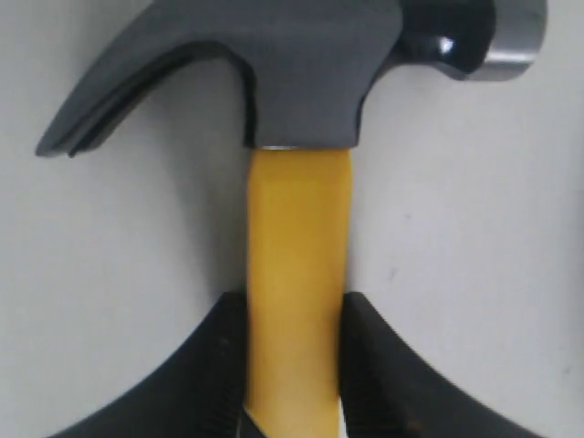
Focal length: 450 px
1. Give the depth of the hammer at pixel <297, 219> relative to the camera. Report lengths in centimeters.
~9.7 centimetres
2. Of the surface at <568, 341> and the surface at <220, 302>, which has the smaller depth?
the surface at <220, 302>
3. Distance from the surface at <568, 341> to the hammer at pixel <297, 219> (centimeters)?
~9.6 centimetres
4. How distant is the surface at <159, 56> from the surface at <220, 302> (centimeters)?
~5.7 centimetres
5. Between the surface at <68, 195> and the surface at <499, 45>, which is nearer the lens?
the surface at <499, 45>
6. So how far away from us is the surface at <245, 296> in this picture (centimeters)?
~11.5 centimetres
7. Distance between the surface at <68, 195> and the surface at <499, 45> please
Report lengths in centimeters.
~10.2 centimetres
